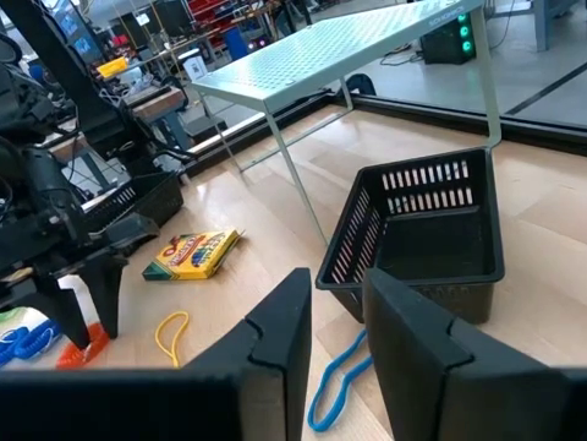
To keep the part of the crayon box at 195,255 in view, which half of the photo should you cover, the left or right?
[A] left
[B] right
B
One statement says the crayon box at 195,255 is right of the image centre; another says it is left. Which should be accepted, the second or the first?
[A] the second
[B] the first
A
